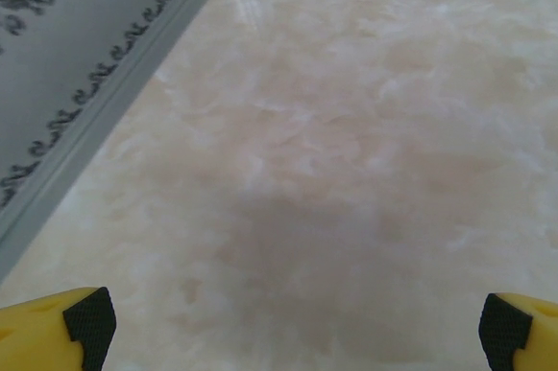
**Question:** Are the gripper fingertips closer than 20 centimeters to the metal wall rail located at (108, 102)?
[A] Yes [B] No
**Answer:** [B]

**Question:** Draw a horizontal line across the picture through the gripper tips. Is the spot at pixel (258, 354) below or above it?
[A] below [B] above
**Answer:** [A]

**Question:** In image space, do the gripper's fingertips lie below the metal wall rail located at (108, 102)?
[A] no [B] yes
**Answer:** [B]

